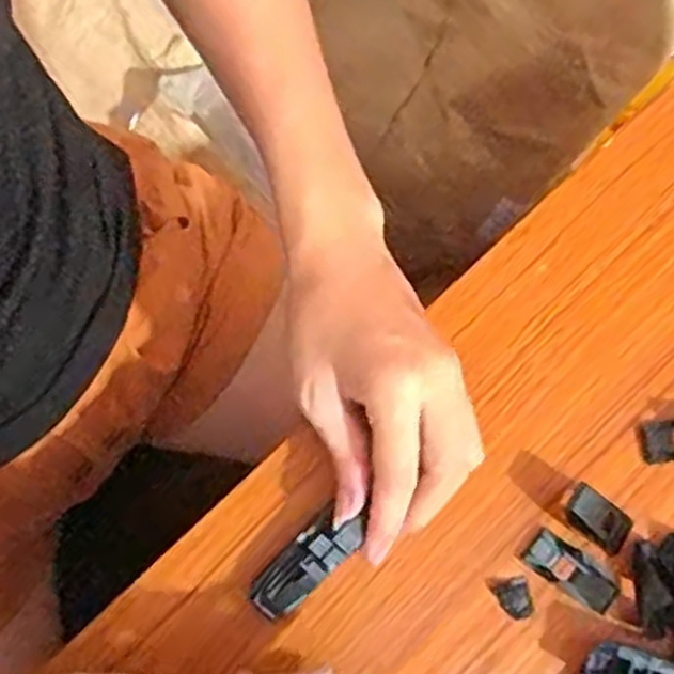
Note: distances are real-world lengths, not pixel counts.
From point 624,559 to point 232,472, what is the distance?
0.334 m

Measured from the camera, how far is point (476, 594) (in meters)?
0.362

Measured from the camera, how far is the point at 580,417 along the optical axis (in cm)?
38.2

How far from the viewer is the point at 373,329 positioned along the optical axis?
32.9 centimetres

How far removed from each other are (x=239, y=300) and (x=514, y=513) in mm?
252

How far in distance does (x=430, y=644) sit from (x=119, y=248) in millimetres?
262

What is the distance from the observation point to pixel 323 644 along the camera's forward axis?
350mm

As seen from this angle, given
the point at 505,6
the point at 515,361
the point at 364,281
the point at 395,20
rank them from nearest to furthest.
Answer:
1. the point at 364,281
2. the point at 515,361
3. the point at 505,6
4. the point at 395,20

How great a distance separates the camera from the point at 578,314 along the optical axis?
0.398 meters

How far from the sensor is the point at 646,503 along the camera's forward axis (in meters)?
0.372

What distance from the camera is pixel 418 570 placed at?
36.4cm

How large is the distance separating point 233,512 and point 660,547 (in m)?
0.186

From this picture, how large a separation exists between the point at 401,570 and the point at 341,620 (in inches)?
1.31

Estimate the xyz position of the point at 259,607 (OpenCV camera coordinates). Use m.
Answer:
(-0.032, 0.111, 0.341)

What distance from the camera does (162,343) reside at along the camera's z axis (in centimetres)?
50.9

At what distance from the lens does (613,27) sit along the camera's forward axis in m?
0.681

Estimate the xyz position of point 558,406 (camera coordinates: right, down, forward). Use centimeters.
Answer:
(9.9, 3.2, 38.4)

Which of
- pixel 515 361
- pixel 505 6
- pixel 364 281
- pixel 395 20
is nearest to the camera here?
pixel 364 281

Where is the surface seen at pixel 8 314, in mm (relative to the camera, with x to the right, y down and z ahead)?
(-155, -10, 402)

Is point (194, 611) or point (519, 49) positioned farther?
point (519, 49)

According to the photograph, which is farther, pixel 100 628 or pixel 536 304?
pixel 536 304

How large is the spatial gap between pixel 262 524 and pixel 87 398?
162 mm
